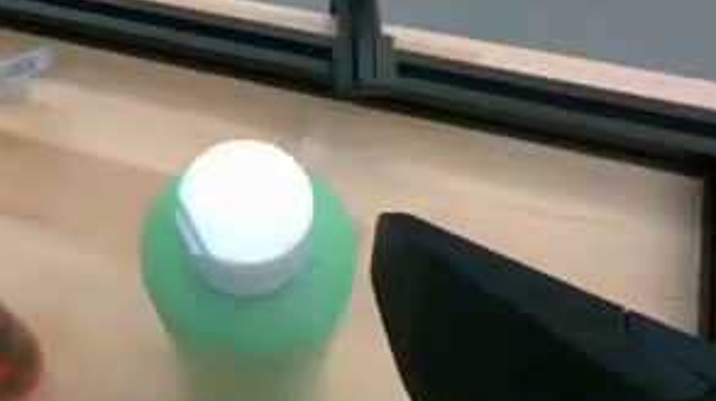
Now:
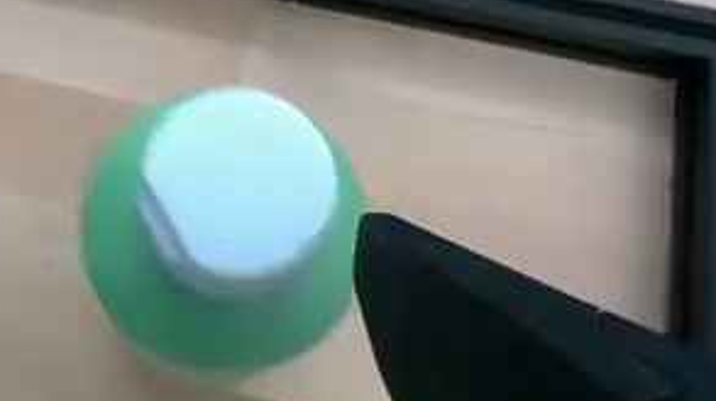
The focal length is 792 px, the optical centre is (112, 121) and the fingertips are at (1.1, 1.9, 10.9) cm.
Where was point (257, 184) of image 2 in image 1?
[259, 201]
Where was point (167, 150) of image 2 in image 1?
[197, 177]
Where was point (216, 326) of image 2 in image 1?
[236, 315]
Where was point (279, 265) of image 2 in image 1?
[273, 257]
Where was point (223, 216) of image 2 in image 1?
[233, 221]
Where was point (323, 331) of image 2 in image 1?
[328, 328]
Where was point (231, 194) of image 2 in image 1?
[240, 207]
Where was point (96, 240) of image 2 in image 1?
[151, 265]
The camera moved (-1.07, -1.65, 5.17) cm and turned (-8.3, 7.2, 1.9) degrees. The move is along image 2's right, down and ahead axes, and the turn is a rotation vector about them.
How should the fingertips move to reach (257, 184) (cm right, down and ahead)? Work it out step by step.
In image 1: (259, 201)
Lens distortion: small
Corrected for the turn = (259, 201) rotated by (8.3, -7.2, -1.9) degrees = (158, 82)
Shift in y = 82 - 184 = -102 px
Pixels from centre = 82 - 121 = -39 px
Depth = (focal length * move down - pixels from centre * move ahead) / shift = (792 * (-1.65) - (-39) * 5.17) / (-102) = (-1306.8 - (-201.63)) / (-102) = -1105.17 / (-102) = 10.8 cm
Right of the camera = (x - centre x) * depth / focal length = (257 - 112) * 10.8 / 792 = 2.0 cm
Down from the camera = (y - centre y) * depth / focal length = (184 - 121) * 10.8 / 792 = 0.9 cm
Offset = (right, down, depth) - fingertips = (2.0, 0.9, 10.8) - (1.1, 1.9, 10.9) = (0.9, -1.0, -0.1) cm
Would closing now pinch that exact spot? yes
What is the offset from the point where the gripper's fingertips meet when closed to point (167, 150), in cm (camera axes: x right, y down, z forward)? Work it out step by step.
In image 1: (197, 177)
Lens distortion: small
Corrected for the turn = (197, 177) rotated by (8.3, -7.2, -1.9) degrees = (97, 61)
Shift in y = 61 - 150 = -89 px
Pixels from centre = 61 - 121 = -60 px
Depth = (focal length * move down - pixels from centre * move ahead) / shift = (792 * (-1.65) - (-60) * 5.17) / (-89) = (-1306.8 - (-310.2)) / (-89) = -996.6 / (-89) = 11.2 cm
Right of the camera = (x - centre x) * depth / focal length = (167 - 112) * 11.2 / 792 = 0.8 cm
Down from the camera = (y - centre y) * depth / focal length = (150 - 121) * 11.2 / 792 = 0.4 cm
Offset = (right, down, depth) - fingertips = (0.8, 0.4, 11.2) - (1.1, 1.9, 10.9) = (-0.3, -1.5, 0.3) cm
Would closing now pinch that exact spot? maybe
